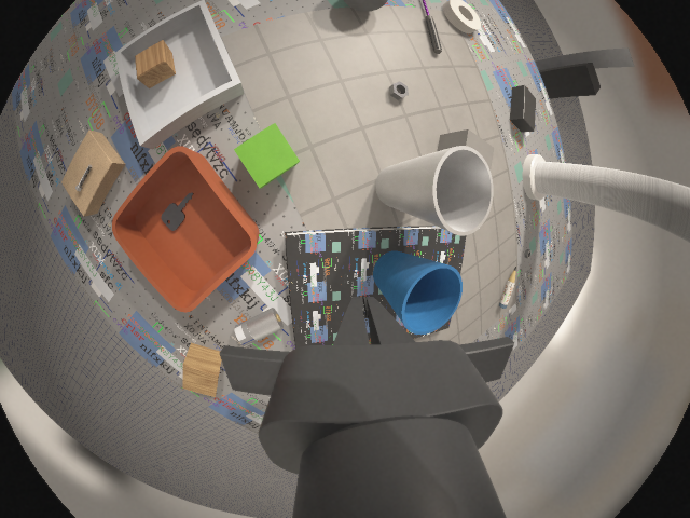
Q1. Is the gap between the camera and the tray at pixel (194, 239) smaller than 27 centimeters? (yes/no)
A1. yes

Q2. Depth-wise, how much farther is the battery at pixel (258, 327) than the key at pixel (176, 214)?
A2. 4.2 centimeters

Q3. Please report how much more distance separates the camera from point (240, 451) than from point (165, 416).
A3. 32.6 centimeters

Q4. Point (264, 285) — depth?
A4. 24.0 centimeters

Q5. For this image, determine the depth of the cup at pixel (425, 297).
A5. 23.3 centimeters

